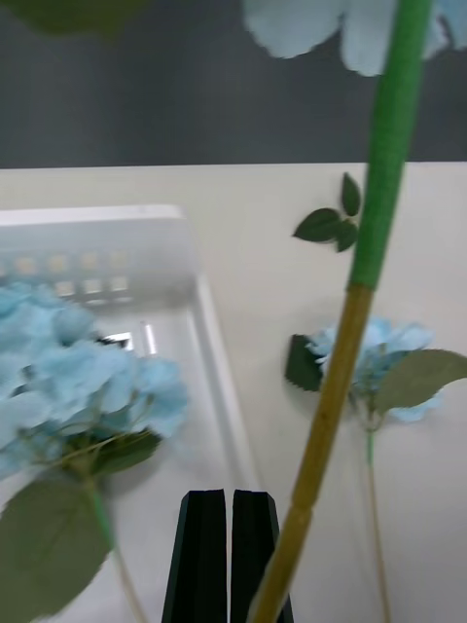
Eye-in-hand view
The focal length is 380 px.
The camera depth at the leaf seen at <325, 224> is 51.4 centimetres.
The real width of the leaf seen at <325, 224> is roughly 4.8 centimetres.
